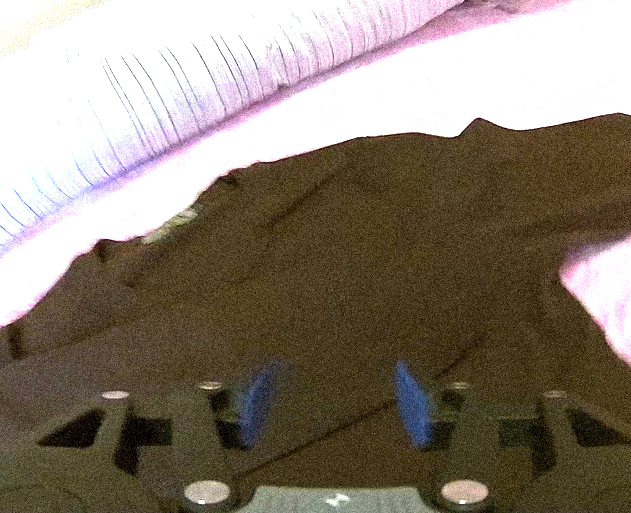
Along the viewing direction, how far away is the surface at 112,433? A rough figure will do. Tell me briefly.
Estimated at 8 centimeters.
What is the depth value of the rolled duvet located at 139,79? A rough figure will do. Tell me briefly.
Looks like 36 centimeters.
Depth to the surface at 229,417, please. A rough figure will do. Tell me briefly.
About 9 centimeters from the camera.
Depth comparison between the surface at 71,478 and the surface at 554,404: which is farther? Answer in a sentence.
It would be the surface at 554,404.
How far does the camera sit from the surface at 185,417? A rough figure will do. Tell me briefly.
Approximately 9 centimeters.
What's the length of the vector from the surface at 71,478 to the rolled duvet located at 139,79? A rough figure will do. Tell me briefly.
Best guess: 38 centimeters.
